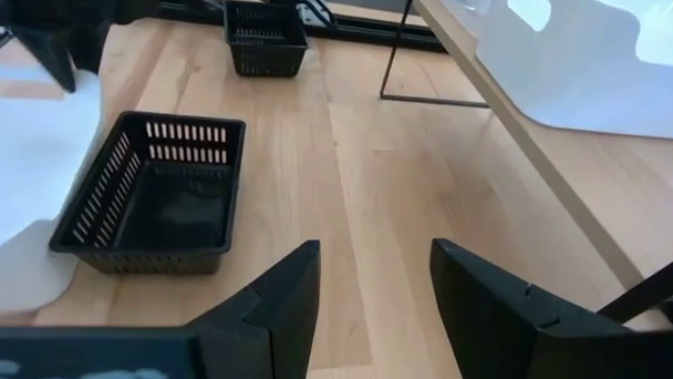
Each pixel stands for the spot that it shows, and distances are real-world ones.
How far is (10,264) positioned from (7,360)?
0.738 ft

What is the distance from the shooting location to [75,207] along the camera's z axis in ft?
0.816

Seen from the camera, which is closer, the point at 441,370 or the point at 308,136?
the point at 441,370

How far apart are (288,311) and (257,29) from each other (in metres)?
0.627

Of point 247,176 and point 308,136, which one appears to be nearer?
point 247,176

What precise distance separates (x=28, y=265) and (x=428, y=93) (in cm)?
51.8

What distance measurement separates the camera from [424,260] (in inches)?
13.22

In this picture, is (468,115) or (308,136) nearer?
(308,136)

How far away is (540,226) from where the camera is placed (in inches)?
15.54

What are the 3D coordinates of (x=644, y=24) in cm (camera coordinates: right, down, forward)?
(20.3, -10.8, 23.4)

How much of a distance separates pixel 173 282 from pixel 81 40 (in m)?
0.214

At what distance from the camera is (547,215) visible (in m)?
0.410

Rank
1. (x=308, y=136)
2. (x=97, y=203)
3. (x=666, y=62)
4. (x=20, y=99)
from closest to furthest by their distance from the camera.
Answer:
(x=666, y=62) < (x=97, y=203) < (x=20, y=99) < (x=308, y=136)

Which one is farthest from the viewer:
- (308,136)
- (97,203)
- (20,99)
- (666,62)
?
(308,136)

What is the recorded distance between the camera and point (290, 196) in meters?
0.363

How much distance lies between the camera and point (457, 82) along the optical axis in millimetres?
610

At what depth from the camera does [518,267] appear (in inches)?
13.73

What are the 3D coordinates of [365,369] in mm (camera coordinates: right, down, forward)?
(21, 130, 258)

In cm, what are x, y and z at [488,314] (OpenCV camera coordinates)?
(3.1, 2.5, 7.2)

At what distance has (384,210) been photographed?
0.373 metres

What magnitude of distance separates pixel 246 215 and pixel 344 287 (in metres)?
0.113

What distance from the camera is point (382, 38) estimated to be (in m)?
0.656

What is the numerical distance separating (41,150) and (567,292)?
1.701ft
